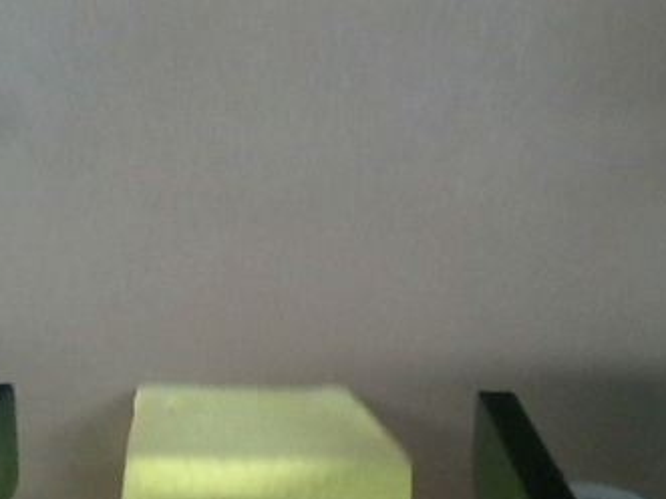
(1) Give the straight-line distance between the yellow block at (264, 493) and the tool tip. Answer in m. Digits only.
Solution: 0.014
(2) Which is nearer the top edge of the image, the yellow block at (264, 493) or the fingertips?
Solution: the fingertips
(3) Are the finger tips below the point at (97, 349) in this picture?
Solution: yes
